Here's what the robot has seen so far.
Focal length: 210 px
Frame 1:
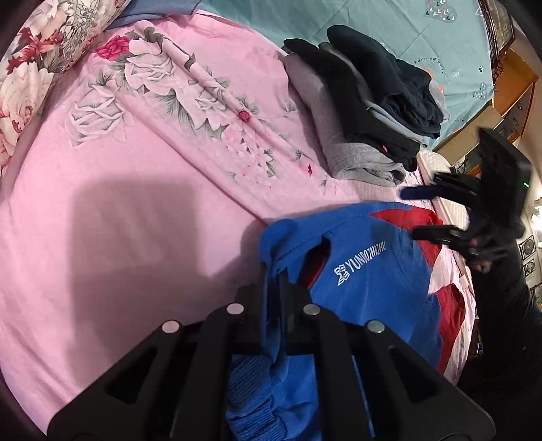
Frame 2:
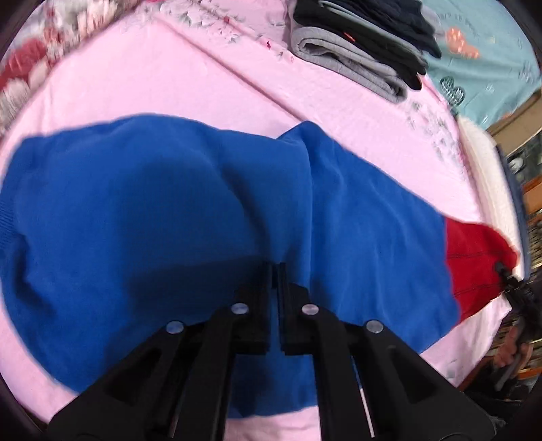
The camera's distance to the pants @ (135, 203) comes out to 9.7 cm.
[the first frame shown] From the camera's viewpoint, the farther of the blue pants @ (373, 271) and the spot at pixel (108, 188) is the blue pants @ (373, 271).
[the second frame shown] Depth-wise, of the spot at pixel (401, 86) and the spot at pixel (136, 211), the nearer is the spot at pixel (136, 211).
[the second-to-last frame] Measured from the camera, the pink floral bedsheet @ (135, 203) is 11.5 cm away.
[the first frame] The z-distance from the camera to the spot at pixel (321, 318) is 7.0 cm.
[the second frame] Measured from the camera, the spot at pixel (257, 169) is 12.4 cm away.
